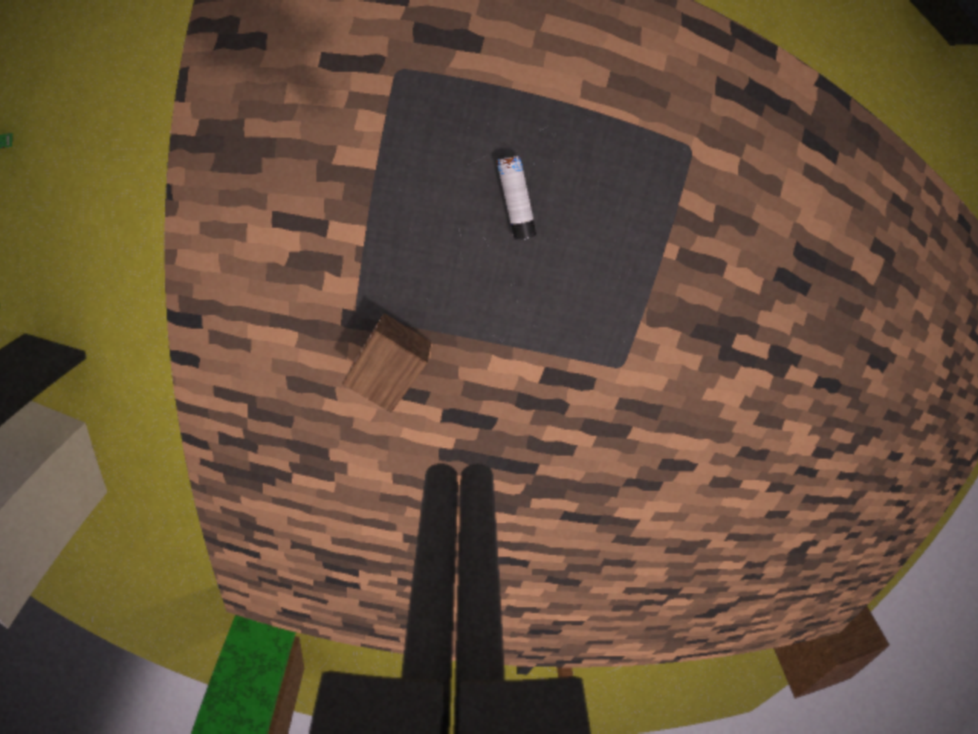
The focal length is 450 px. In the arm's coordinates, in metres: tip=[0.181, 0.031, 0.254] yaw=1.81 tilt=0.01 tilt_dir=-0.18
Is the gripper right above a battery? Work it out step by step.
Battery: at (517, 198)
Where the gripper would land: (468, 253)
Offset right in the image ≈ 0.038 m
Offset up in the image ≈ 0.048 m
Image right, in the arm's axes = (cos(yaw), sin(yaw)) = (cos(1.81), sin(1.81)) = (-0.237, 0.972)
Image up, in the arm's axes = (-sin(yaw), cos(yaw)) = (-0.972, -0.237)
Move = offset right · image right + offset up · image up = 0.038 · (-0.237, 0.972) + 0.048 · (-0.972, -0.237) = (-0.056, 0.026) m
New position = tip + move = (0.181, 0.031) + (-0.056, 0.026) = (0.125, 0.057) m
Distance to move = √((-0.056)² + 0.026²) = 0.062 m
Lined up (within 0.02 m)? 0.062 ≥ 0.02, so no
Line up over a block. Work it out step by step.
Block: at (388, 363)
Where the gripper would land: (468, 253)
Offset right in the image ≈ -0.064 m
Offset up in the image ≈ -0.081 m
Image right, in the arm's axes = (cos(yaw), sin(yaw)) = (cos(1.81), sin(1.81)) = (-0.237, 0.972)
Image up, in the arm's axes = (-sin(yaw), cos(yaw)) = (-0.972, -0.237)
Move = offset right · image right + offset up · image up = -0.064 · (-0.237, 0.972) + (-0.081) · (-0.972, -0.237) = (0.094, -0.043) m
New position = tip + move = (0.181, 0.031) + (0.094, -0.043) = (0.275, -0.012) m
Distance to move = √(0.094² + (-0.043)²) = 0.103 m
Lined up before moving (within 0.02 m)? 0.103 ≥ 0.02, so no
